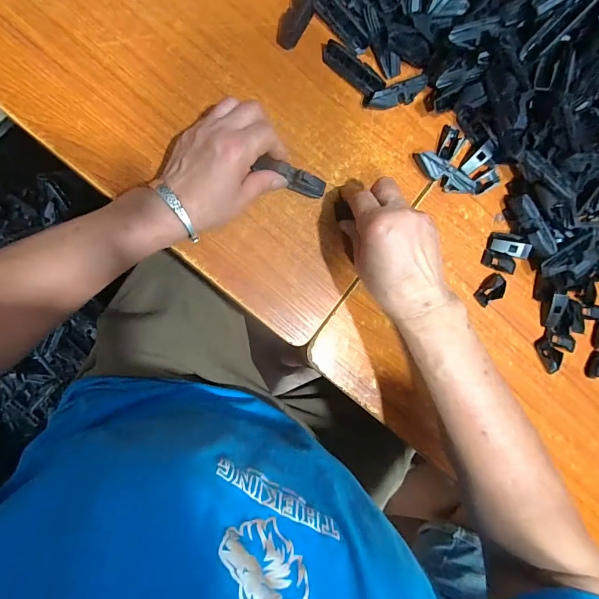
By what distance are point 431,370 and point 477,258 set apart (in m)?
0.184

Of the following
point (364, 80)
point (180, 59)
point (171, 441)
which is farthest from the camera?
point (364, 80)

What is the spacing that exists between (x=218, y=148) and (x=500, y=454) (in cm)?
32.1

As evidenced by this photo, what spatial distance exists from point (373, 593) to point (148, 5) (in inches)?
20.15

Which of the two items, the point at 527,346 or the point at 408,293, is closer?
the point at 408,293

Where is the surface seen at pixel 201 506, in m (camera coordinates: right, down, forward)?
(-0.058, 0.120, 0.205)

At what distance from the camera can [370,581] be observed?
217 mm

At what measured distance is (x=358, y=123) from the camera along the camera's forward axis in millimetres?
375

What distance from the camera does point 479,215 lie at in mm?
412

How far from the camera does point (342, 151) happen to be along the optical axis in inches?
14.55

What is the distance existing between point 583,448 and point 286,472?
393mm

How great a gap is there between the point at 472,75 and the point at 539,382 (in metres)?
0.354

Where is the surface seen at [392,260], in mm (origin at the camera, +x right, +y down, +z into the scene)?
(76, -34, 294)

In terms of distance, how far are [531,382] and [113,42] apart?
0.579 meters

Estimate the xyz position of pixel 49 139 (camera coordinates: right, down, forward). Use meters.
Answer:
(-0.229, -0.148, 0.298)

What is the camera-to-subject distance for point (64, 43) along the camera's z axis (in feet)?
0.995

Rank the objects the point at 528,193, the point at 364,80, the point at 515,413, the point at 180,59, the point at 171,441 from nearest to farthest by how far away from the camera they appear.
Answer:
the point at 171,441 < the point at 515,413 < the point at 180,59 < the point at 364,80 < the point at 528,193

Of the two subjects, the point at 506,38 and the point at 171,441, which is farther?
the point at 506,38

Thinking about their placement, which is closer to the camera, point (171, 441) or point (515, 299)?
point (171, 441)

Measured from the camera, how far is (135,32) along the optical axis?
320 millimetres

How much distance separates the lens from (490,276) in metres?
0.416

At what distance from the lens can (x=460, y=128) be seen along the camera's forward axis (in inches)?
15.91

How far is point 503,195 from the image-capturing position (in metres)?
0.421
